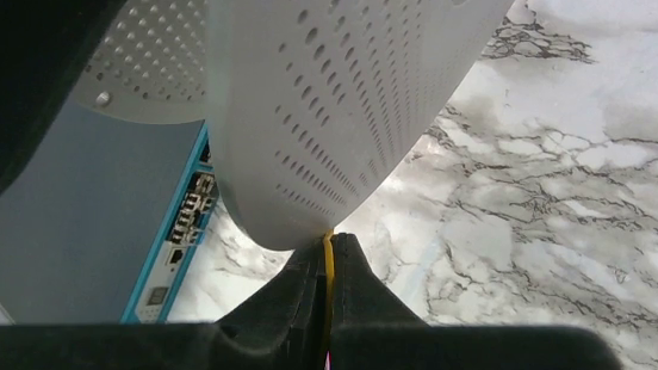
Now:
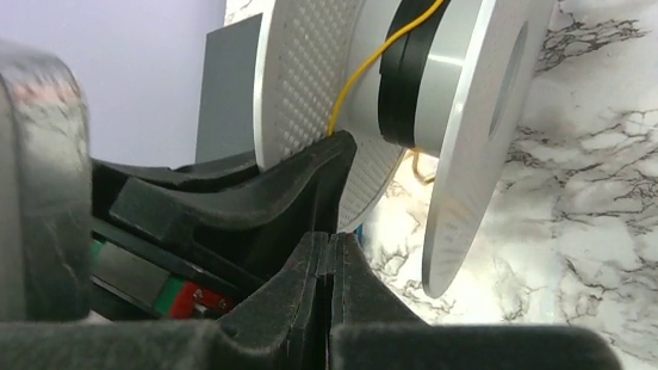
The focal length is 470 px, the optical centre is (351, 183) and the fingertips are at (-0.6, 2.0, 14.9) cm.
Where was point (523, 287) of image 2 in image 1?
[396, 258]
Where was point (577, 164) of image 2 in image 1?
[488, 159]
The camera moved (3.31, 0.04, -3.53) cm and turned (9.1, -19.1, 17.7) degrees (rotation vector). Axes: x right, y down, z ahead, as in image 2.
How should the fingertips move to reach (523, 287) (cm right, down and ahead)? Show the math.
Same point in image 1: (396, 258)
Lens distortion: small
Corrected for the turn = (396, 258) rotated by (-9.1, 19.1, -17.7) degrees = (606, 302)
Parallax in x = 606 - 523 = 83 px
Pixels from centre = 606 - 351 = 255 px
Depth = (focal length · move right - pixels from centre · move ahead) / parallax = (470 · 3.31 - 255 · (-3.53)) / 83 = (1555.7 - (-900.15)) / 83 = 2455.85 / 83 = 29.6 cm
Right of the camera = (x - centre x) · depth / focal length = (523 - 351) · 29.6 / 470 = 10.8 cm
Down from the camera = (y - centre y) · depth / focal length = (287 - 183) · 29.6 / 470 = 6.5 cm
Offset = (right, down, depth) - fingertips = (10.8, 6.5, 29.6) - (-0.6, 2.0, 14.9) = (11.4, 4.5, 14.7) cm
If I closed now, would that point be between the fingertips? no
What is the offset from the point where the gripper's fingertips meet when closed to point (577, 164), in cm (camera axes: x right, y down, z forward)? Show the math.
Same point in image 1: (488, 159)
Lens distortion: small
Corrected for the turn = (488, 159) rotated by (-9.1, 19.1, -17.7) degrees = (676, 161)
Parallax in x = 676 - 577 = 99 px
Pixels from centre = 676 - 351 = 325 px
Depth = (focal length · move right - pixels from centre · move ahead) / parallax = (470 · 3.31 - 325 · (-3.53)) / 99 = (1555.7 - (-1147.25)) / 99 = 2702.95 / 99 = 27.3 cm
Right of the camera ≈ 13.3 cm
Down from the camera ≈ -1.2 cm
Offset = (right, down, depth) - fingertips = (13.3, -1.2, 27.3) - (-0.6, 2.0, 14.9) = (13.9, -3.2, 12.4) cm
If I closed now, would that point be between the fingertips? no
